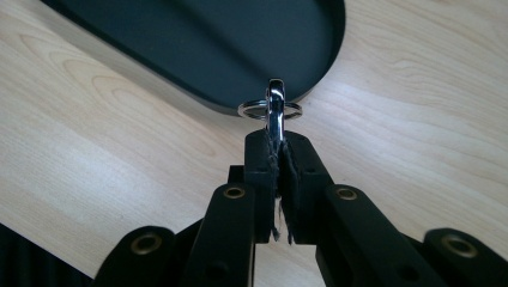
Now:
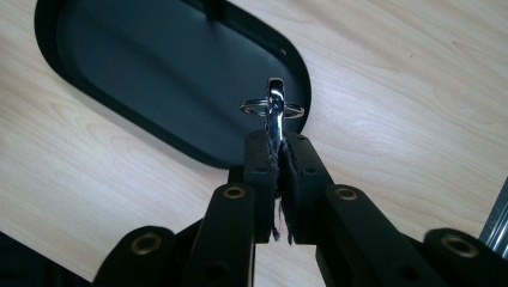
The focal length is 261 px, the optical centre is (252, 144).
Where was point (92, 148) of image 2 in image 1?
[69, 90]
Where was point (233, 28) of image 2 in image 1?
out of view
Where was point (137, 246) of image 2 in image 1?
on the gripper
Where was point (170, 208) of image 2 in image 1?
[164, 165]
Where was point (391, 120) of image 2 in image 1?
[439, 61]
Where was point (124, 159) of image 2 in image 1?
[107, 104]
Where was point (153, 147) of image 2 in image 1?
[145, 89]
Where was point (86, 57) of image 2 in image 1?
out of view
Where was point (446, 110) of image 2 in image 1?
out of view
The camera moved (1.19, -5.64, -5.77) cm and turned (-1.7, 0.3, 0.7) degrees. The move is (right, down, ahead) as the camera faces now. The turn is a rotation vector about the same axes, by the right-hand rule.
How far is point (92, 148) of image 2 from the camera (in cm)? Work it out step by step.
In image 1: (69, 90)
Lens distortion: small
Without the rotation = (69, 90) rotated by (1.7, -0.3, -0.7) degrees = (65, 84)
Parallax in y = 84 - 148 = -64 px
Pixels from centre = 84 - 144 = -60 px
Depth = (focal length * move down - pixels from centre * move ahead) / parallax = (261 * (-5.64) - (-60) * (-5.77)) / (-64) = (-1472.04 - 346.2) / (-64) = -1818.24 / (-64) = 28.4 cm
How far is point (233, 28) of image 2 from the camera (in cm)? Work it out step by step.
In image 1: out of view, so can't triangulate
Estimated depth: about 28.7 cm
